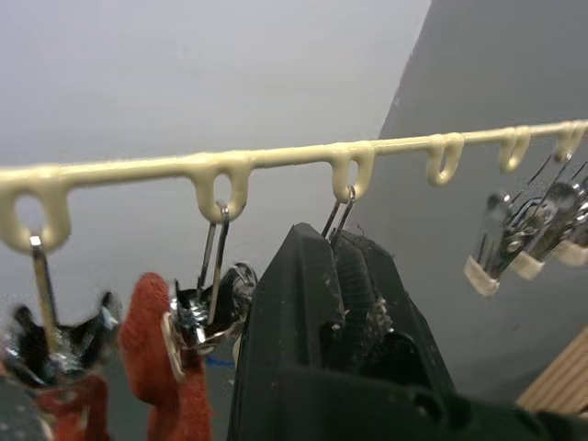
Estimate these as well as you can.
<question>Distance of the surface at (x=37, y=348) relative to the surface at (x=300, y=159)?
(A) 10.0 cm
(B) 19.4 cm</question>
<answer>(A) 10.0 cm</answer>
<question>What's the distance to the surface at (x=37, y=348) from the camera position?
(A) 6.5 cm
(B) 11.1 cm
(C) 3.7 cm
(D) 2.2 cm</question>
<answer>(B) 11.1 cm</answer>
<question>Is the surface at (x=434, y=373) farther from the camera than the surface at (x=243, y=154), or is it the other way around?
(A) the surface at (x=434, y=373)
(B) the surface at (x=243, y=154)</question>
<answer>(B) the surface at (x=243, y=154)</answer>
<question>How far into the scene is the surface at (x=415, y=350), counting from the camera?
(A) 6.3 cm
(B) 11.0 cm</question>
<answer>(A) 6.3 cm</answer>
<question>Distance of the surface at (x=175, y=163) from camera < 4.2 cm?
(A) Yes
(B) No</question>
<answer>(B) No</answer>
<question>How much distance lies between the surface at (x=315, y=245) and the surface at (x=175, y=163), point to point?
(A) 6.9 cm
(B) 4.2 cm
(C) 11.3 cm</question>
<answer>(B) 4.2 cm</answer>
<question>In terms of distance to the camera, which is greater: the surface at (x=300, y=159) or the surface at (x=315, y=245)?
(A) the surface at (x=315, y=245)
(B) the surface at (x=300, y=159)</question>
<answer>(B) the surface at (x=300, y=159)</answer>
